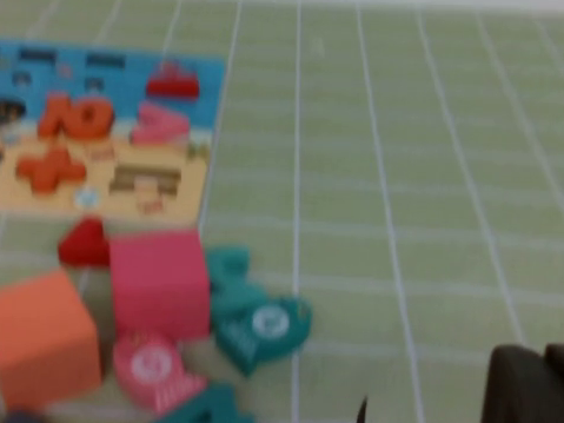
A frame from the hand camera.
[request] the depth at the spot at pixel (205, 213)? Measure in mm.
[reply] 349 millimetres.
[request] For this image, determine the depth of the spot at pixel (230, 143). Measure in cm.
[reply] 40 centimetres.
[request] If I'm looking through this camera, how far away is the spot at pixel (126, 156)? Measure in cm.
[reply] 38 centimetres.
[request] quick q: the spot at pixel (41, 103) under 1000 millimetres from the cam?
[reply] Yes.
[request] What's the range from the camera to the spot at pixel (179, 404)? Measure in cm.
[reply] 25 centimetres.
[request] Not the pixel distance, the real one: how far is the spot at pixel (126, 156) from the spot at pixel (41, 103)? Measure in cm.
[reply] 8 centimetres.
